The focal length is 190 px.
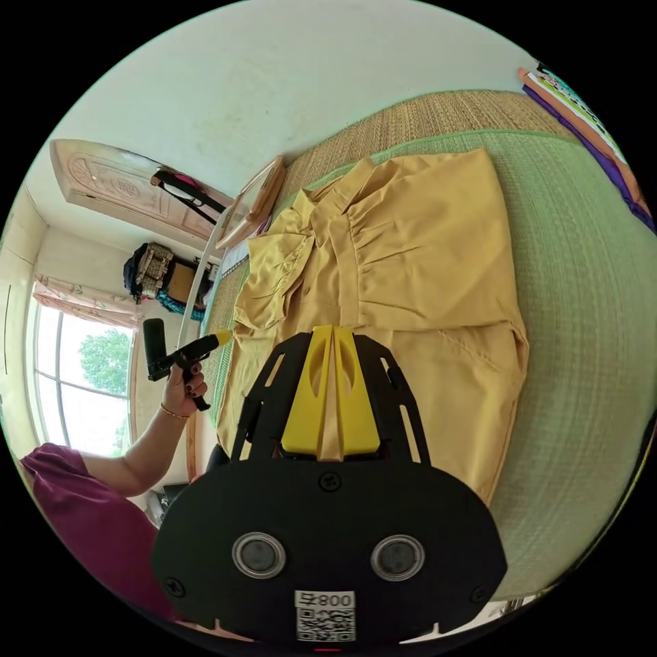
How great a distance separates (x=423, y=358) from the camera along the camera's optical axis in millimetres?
224

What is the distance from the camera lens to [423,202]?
0.815ft

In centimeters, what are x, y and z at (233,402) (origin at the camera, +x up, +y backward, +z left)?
(-21.4, -50.7, 29.5)

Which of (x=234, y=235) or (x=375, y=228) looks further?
(x=234, y=235)

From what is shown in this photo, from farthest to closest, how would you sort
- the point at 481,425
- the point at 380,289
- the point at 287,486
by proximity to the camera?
the point at 380,289 → the point at 481,425 → the point at 287,486

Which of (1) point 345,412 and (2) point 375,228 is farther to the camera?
(2) point 375,228

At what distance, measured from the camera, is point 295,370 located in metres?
0.086

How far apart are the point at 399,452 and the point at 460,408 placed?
18.0 centimetres

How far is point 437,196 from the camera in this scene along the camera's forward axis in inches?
9.17

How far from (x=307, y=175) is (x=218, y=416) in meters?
0.870

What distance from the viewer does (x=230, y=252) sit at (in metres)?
0.805

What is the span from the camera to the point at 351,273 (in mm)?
320

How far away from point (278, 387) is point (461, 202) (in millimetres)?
329

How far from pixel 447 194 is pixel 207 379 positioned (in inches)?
38.01

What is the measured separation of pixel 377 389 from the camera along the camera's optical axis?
78mm

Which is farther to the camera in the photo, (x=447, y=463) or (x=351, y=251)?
(x=351, y=251)

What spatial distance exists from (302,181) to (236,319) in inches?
20.80

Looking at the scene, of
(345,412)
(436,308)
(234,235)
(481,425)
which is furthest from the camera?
(234,235)

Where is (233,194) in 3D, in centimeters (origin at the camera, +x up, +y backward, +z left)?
(84.9, -92.9, 61.3)

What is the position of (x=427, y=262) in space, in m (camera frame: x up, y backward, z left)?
(0.093, -0.233, -0.130)

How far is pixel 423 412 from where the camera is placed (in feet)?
0.685

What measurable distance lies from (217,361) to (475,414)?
2.548 feet

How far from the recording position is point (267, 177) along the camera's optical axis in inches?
23.20
